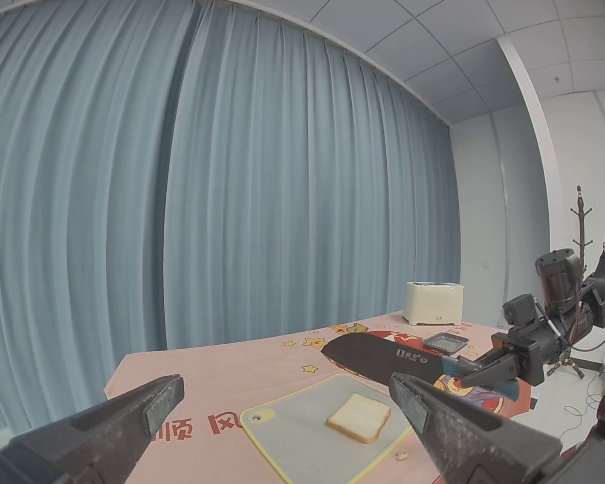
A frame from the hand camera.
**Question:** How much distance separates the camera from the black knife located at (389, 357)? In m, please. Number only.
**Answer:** 0.244

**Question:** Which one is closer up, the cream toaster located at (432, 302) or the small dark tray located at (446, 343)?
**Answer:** small dark tray

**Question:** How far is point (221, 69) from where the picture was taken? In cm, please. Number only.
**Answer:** 107.1

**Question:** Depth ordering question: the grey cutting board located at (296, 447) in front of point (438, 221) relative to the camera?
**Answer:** yes

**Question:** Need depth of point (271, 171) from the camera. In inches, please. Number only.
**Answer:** 48.8

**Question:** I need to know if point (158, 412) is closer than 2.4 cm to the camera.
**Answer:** no

